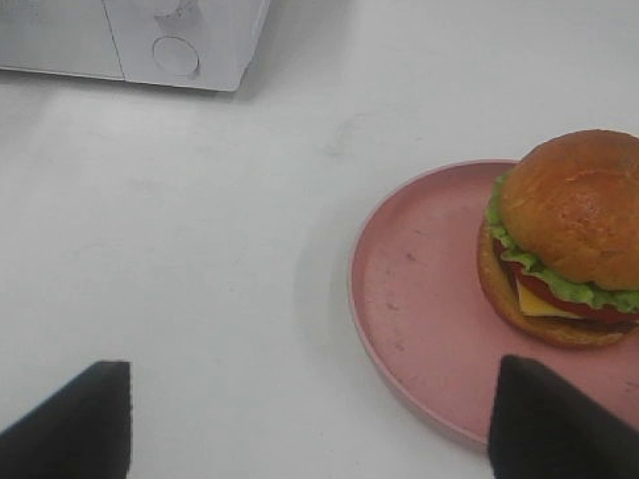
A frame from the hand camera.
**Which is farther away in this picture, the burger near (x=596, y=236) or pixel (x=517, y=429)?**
The burger near (x=596, y=236)

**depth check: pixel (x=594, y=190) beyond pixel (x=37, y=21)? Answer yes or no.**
No

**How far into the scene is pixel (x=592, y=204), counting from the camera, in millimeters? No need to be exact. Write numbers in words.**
Three hundred forty-two millimetres

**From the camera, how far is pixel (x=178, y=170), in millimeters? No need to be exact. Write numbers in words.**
Four hundred eighty-six millimetres

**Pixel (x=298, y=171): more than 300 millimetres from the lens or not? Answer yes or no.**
Yes

